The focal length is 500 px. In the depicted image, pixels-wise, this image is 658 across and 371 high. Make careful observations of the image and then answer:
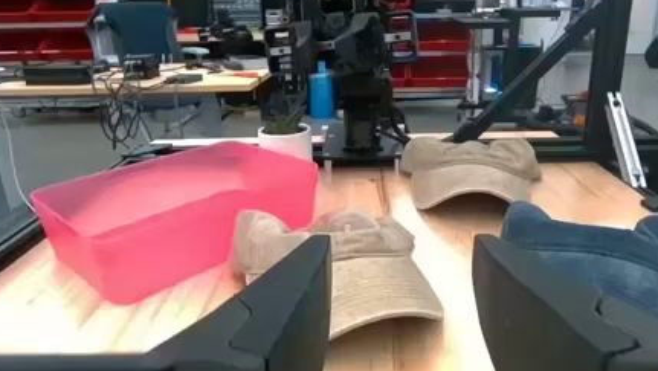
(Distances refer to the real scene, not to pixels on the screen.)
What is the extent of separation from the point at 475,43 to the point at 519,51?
36.7cm

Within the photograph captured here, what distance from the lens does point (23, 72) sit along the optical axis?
216.3 centimetres

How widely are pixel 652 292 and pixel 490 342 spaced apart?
0.337 metres

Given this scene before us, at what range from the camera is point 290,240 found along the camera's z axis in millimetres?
420

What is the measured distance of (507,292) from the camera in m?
0.084

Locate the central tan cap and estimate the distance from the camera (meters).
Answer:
(344, 269), 0.392 meters

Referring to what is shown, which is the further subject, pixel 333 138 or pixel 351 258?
pixel 333 138

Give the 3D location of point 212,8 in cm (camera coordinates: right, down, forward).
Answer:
(-97.7, -150.4, 421.7)

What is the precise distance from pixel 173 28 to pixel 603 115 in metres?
3.195

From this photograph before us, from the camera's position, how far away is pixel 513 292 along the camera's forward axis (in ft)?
0.267

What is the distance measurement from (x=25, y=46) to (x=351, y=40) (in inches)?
199.01

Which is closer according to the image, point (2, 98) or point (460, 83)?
point (2, 98)

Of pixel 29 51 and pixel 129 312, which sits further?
pixel 29 51

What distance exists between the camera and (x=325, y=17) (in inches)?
23.16

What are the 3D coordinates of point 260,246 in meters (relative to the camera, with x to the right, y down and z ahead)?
(-0.060, 0.054, 0.441)

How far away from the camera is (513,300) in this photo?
82 millimetres

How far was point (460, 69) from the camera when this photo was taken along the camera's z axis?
4568 mm

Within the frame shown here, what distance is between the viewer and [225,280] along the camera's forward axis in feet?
1.549
